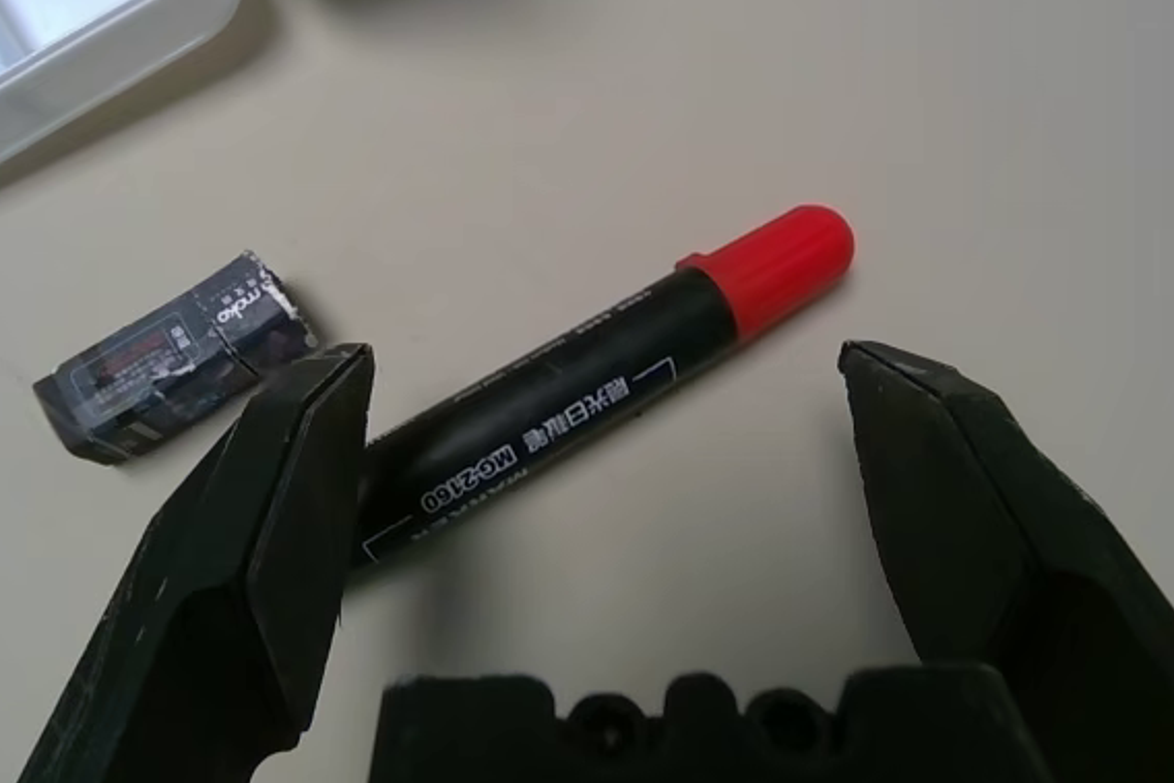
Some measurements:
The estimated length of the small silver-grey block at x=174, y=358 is 4.4 centimeters.
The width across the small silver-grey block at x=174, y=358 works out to 2.1 centimeters.
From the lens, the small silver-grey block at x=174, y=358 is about 13.9 centimeters away.
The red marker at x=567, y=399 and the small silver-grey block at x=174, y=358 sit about 6.8 centimeters from each other.
